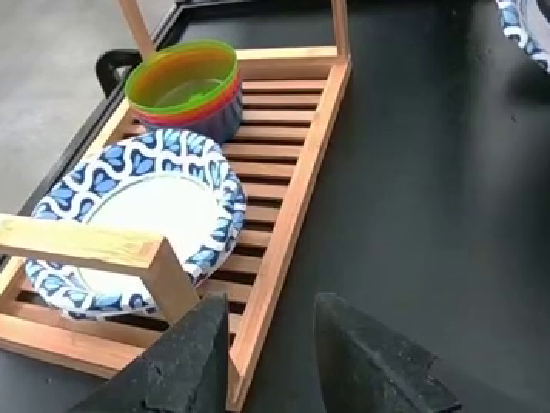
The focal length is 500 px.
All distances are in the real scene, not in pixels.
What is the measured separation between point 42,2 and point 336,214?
366.1 centimetres

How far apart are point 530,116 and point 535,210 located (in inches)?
4.36

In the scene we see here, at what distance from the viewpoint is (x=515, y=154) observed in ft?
1.447

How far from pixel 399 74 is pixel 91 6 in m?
3.109

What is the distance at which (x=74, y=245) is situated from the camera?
0.222 metres

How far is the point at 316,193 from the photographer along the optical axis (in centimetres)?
45.4

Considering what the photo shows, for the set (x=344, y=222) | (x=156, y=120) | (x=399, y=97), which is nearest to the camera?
(x=344, y=222)

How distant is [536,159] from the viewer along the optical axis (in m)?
0.432

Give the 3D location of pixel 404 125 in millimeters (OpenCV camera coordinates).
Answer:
(121, -76, 490)

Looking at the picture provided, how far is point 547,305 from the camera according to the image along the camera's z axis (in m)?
0.347

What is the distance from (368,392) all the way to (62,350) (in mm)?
335

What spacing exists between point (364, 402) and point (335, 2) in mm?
489

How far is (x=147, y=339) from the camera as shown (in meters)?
0.361

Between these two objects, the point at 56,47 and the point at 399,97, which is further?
the point at 56,47

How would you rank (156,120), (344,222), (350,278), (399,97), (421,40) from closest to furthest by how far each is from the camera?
(350,278) → (344,222) → (156,120) → (399,97) → (421,40)

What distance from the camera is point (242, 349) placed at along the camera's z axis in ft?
1.132

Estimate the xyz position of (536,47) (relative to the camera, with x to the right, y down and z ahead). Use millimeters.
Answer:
(223, -136, 454)

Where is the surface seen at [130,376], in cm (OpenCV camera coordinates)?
(-2.0, 2.3, 6.5)

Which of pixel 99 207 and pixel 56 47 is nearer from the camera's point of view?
pixel 99 207

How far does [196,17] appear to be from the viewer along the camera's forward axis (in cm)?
72.4

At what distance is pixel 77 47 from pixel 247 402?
9.464ft

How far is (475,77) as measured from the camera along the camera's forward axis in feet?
1.693

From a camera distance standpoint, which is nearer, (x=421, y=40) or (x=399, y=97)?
(x=399, y=97)
